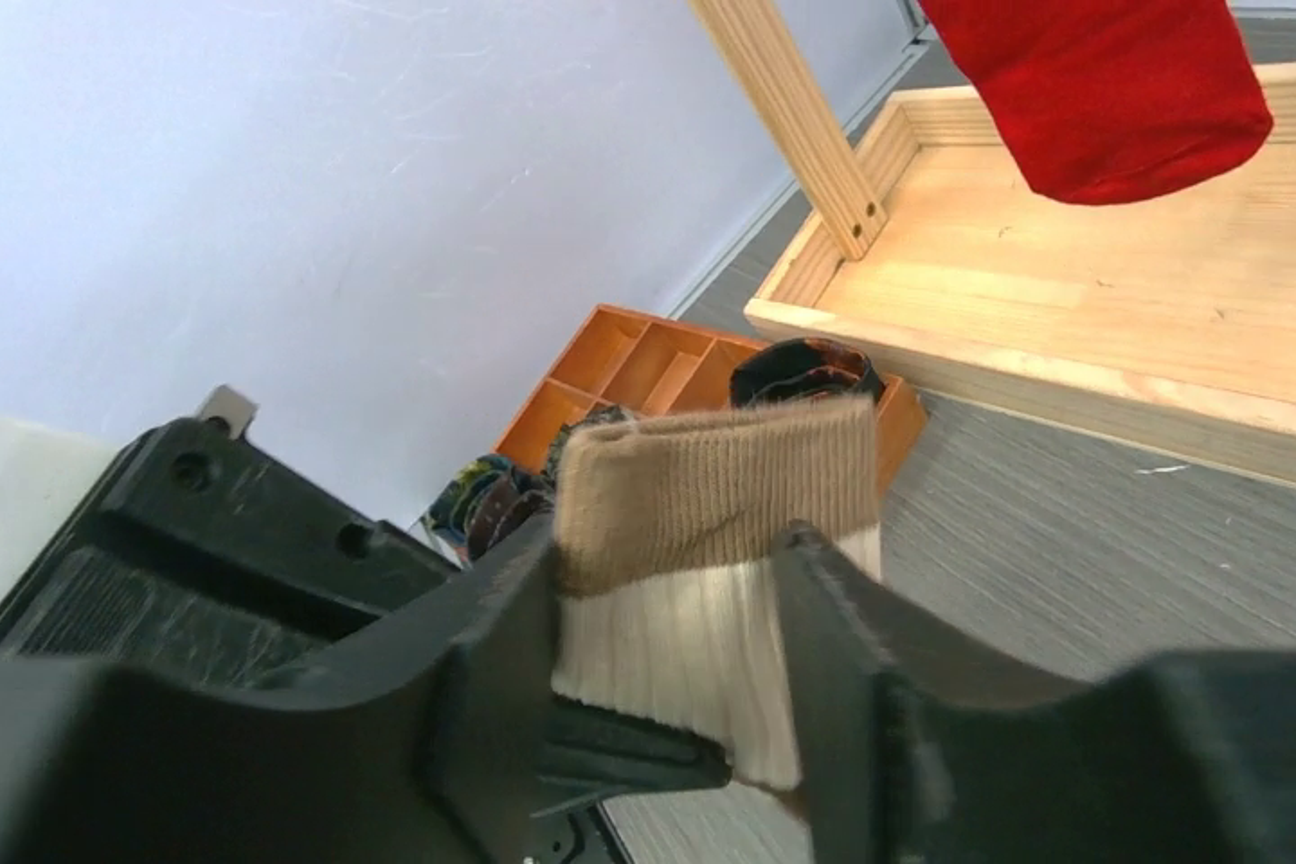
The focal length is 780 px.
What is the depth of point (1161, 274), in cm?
47.4
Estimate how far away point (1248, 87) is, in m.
0.249
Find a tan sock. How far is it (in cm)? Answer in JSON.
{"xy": [683, 486], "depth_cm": 14.0}
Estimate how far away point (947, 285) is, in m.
0.565
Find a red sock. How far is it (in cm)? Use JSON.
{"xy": [1118, 81], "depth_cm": 26.0}
